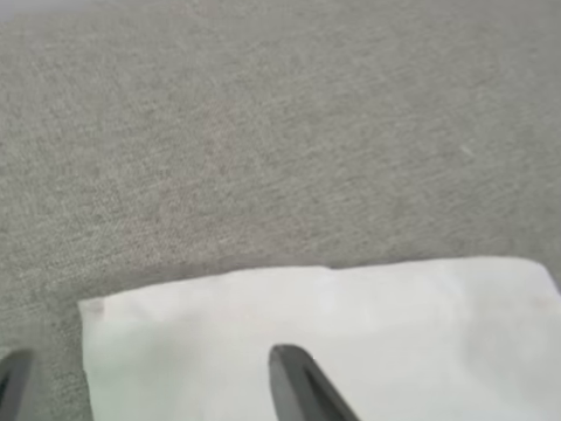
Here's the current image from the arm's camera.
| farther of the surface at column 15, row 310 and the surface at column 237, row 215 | the surface at column 237, row 215 |
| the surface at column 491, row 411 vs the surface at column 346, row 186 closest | the surface at column 491, row 411 |
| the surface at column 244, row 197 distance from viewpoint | 0.21 m |
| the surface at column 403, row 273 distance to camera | 0.21 m |
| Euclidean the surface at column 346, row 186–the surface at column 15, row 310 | 0.13 m |
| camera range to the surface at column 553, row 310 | 0.22 m |
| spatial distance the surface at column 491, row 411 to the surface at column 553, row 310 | 0.05 m |
